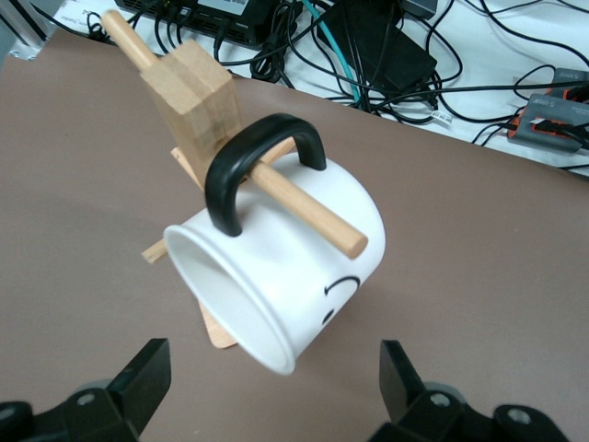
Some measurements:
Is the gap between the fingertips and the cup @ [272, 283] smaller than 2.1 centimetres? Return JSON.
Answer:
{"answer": false}
